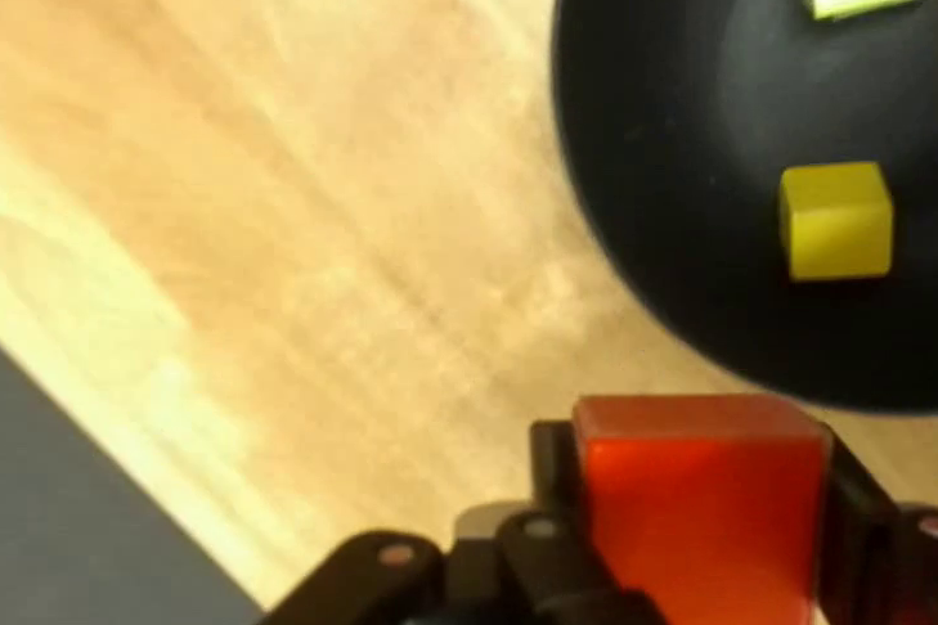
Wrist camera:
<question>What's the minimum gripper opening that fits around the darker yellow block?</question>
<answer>30 millimeters</answer>
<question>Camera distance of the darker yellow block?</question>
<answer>266 millimeters</answer>
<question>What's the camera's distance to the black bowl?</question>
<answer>274 millimeters</answer>
